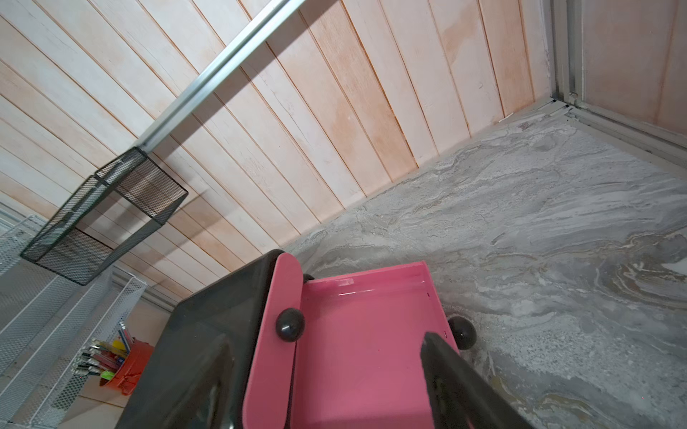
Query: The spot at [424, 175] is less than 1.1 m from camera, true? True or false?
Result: True.
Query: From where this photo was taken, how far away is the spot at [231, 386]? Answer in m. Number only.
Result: 0.201
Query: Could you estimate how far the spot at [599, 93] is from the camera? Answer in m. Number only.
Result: 0.402
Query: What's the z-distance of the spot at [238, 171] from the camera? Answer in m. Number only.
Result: 0.588
